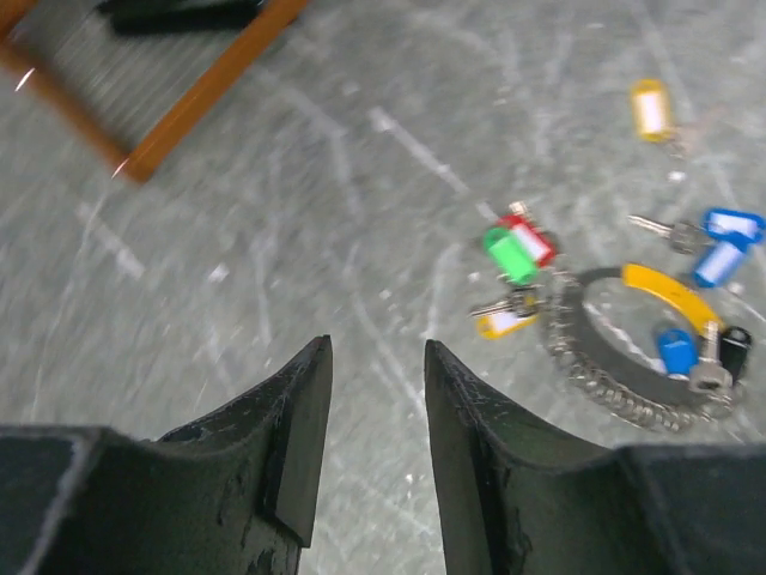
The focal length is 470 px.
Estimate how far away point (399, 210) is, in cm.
36.8
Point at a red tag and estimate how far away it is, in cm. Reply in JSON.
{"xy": [533, 240], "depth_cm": 35.5}
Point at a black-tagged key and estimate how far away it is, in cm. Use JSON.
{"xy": [735, 340], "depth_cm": 33.7}
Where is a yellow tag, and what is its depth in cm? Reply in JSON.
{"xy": [650, 101], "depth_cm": 35.1}
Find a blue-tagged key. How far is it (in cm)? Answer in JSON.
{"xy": [676, 347], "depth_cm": 34.3}
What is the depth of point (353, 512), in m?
0.37
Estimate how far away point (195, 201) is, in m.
0.38
